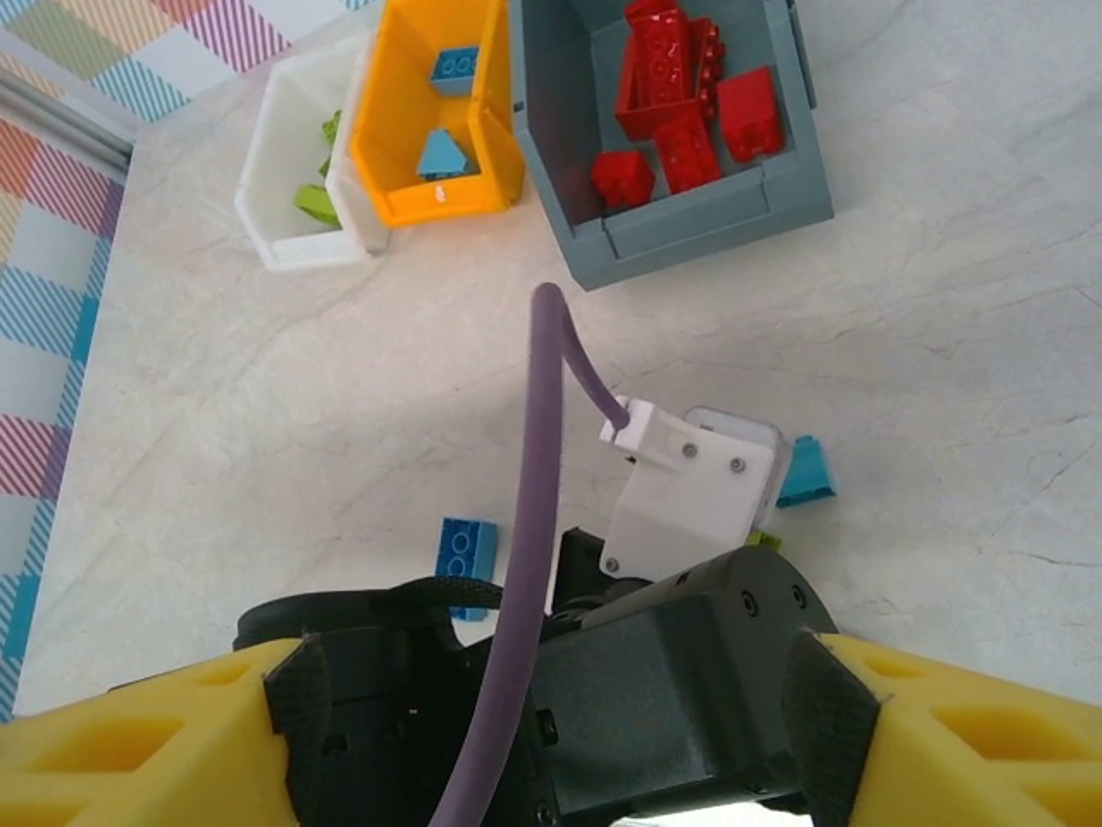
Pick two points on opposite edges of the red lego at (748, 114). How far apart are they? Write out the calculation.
Actual size ≈ 4.8 cm
Endpoints: (740, 76), (757, 154)
Size in pixels = sqrt((757 - 740)^2 + (154 - 76)^2) = 80 px
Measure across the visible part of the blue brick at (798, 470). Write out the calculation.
Actual size ≈ 2.7 cm
Endpoints: (794, 451), (807, 502)
Size in pixels = sqrt((807 - 794)^2 + (502 - 451)^2) = 53 px
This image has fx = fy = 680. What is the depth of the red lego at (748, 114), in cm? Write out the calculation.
Distance = focal length * actual size / size in pixels = 680 * 4.8 / 80 = 40.8 cm
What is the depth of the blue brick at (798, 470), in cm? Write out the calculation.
Distance = focal length * actual size / size in pixels = 680 * 2.7 / 53 = 34.6 cm
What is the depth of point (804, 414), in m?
0.378
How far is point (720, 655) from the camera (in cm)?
14.0
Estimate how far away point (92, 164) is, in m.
0.888
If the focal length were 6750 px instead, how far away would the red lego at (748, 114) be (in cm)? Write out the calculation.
Distance = focal length * actual size / size in pixels = 6750 * 4.8 / 80 = 405.0 cm
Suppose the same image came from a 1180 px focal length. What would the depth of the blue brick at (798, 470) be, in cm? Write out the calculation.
Distance = focal length * actual size / size in pixels = 1180 * 2.7 / 53 = 60.1 cm
